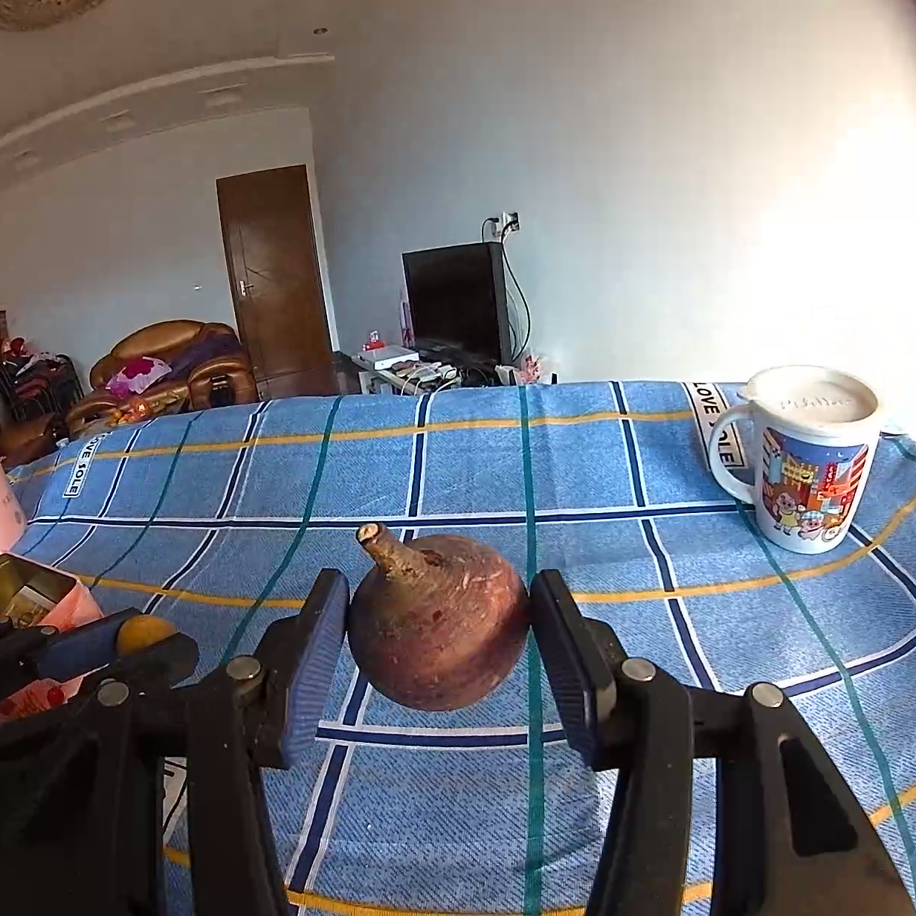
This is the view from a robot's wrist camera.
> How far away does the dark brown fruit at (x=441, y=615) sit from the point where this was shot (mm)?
101 mm
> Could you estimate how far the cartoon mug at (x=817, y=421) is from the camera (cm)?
18.2 cm
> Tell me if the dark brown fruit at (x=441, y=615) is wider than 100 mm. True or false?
false
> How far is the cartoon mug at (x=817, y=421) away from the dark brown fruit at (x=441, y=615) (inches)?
9.0 in
